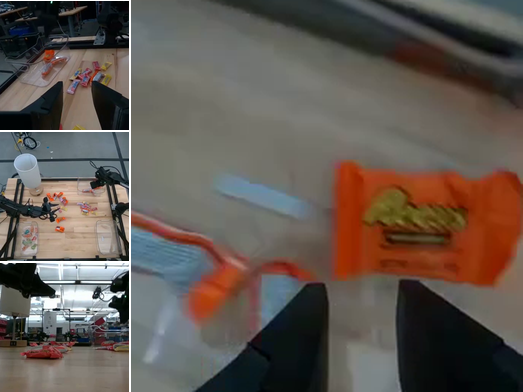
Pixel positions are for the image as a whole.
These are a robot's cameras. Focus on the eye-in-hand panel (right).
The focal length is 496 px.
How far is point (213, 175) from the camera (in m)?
0.236
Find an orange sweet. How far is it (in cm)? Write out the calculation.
Location: (429, 225)
Opposite edges: (333, 219), (521, 229)
Size in pixels = √((521 − 333)² + (229 − 219)²) = 188 px
True size ≈ 7.9 cm
Distance = focal length × true size / size in pixels = 496 × 7.9 / 188 = 20.8 cm
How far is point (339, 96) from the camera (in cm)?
24.0
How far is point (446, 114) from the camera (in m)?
0.239
